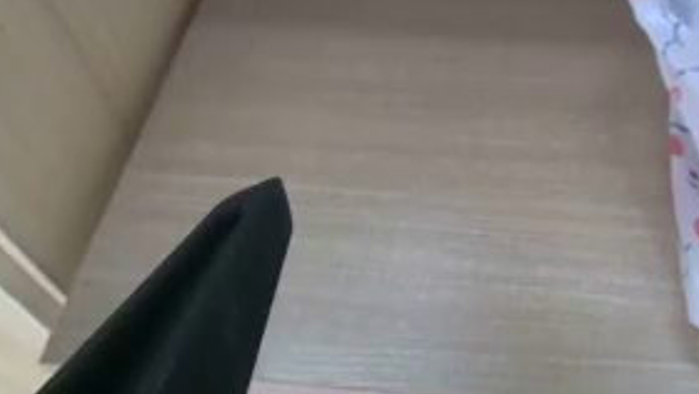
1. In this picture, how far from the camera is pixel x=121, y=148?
Somewhere near 604mm.
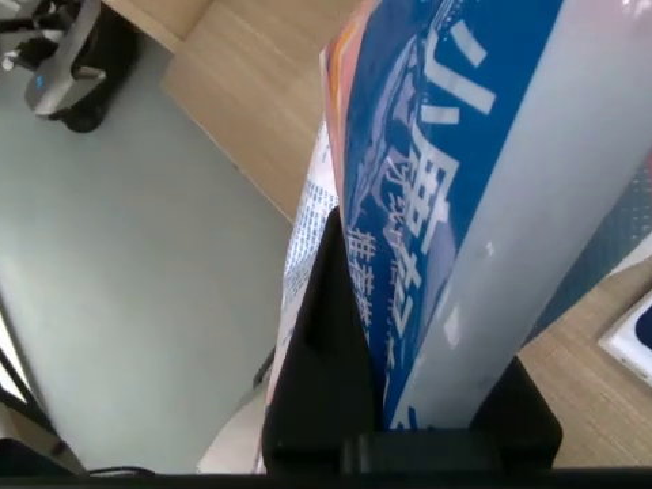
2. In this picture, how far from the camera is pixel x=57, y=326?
Somewhere near 1759mm.
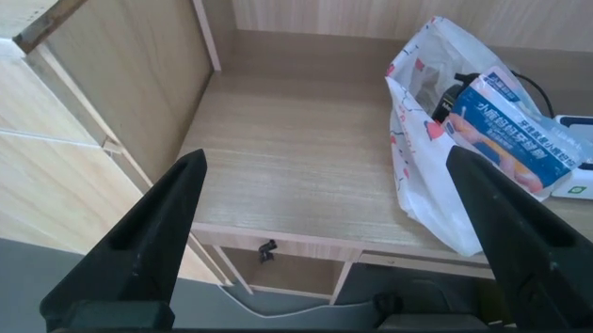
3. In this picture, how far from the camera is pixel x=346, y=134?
Somewhere near 543mm.
